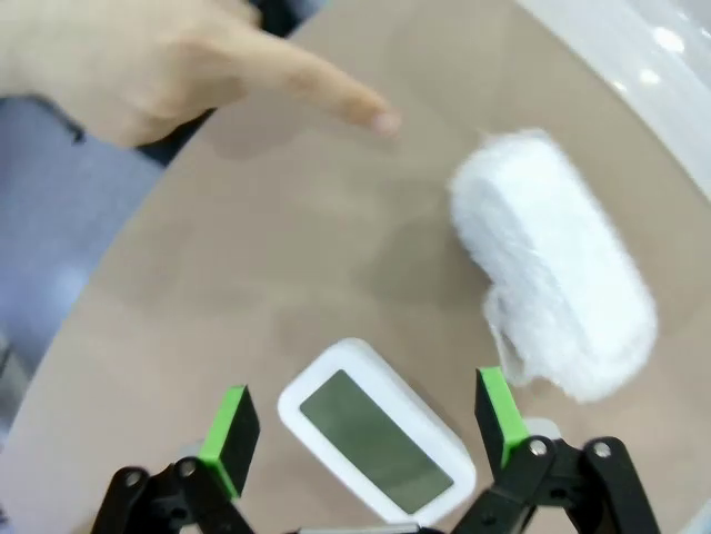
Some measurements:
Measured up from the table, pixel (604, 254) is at 8.0cm.
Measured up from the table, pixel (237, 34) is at 16.9cm.
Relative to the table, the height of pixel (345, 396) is 4.5cm.
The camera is 28.7cm above the table.
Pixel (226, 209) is 0.0cm above the table.
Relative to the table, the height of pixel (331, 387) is 4.6cm.
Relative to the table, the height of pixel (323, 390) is 4.6cm.
